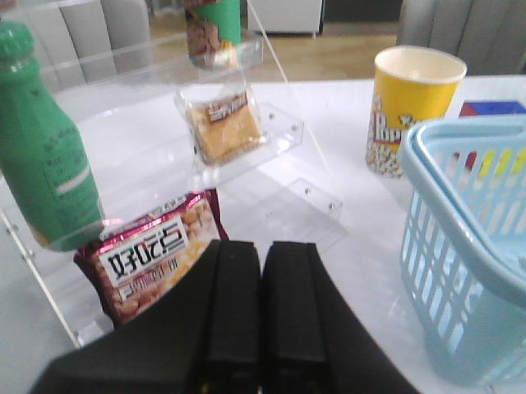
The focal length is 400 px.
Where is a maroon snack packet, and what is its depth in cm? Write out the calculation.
Location: (136, 263)
Endpoints: (95, 289), (219, 218)
Size in the image = √((219 - 95)² + (289 - 218)²) = 143 px
True size ≈ 13.2 cm
Depth = focal length · true size / size in the image = 400 · 13.2 / 143 = 36.9 cm
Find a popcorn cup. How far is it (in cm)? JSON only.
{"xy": [413, 98], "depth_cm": 52.9}
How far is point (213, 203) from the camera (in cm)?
41.3
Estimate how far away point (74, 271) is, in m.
0.487
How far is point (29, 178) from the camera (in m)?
0.321
